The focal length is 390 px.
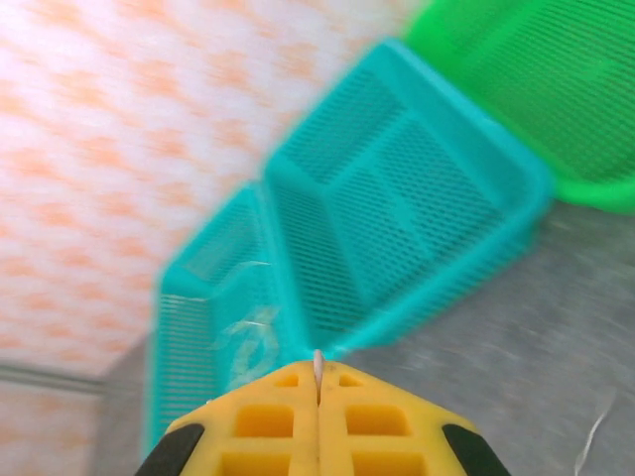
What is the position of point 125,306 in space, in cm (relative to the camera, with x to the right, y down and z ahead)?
(-39.5, 14.5, 77.6)

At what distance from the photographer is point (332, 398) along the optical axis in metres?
0.072

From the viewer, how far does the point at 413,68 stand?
432mm

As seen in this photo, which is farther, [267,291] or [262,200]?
[267,291]

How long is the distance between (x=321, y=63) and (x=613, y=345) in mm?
466

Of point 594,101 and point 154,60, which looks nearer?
point 594,101

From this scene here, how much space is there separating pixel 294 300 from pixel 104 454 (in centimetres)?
62.9

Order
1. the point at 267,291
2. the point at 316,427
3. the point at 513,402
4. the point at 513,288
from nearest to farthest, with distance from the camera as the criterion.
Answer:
the point at 316,427
the point at 513,402
the point at 513,288
the point at 267,291

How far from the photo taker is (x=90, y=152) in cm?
55.2

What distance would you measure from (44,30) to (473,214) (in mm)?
531

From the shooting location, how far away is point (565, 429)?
11.57 inches

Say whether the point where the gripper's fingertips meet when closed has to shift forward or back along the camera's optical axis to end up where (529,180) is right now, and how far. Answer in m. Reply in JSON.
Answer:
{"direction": "forward", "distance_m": 0.190}

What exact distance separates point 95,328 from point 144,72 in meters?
0.559

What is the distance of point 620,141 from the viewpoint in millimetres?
355

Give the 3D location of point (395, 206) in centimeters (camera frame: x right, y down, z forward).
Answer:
(9.6, -3.6, 50.4)

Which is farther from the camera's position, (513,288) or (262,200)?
(262,200)

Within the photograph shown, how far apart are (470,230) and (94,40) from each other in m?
0.492

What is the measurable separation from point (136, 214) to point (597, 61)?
657 millimetres

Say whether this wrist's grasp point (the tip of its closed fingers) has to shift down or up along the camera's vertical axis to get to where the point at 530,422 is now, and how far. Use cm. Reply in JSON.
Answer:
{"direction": "down", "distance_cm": 11.7}

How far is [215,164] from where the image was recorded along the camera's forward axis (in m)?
0.610

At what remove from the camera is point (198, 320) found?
2.112 feet

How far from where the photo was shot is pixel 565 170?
375 millimetres

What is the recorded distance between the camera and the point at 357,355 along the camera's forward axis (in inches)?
17.70

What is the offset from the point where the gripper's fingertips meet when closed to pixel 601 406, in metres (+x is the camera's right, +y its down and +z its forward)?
(0.208, 0.092, 0.192)

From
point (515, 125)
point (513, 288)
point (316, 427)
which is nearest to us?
point (316, 427)

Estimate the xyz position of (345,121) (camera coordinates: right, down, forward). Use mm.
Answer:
(35, -164, 560)

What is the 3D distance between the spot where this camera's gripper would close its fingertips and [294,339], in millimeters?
295
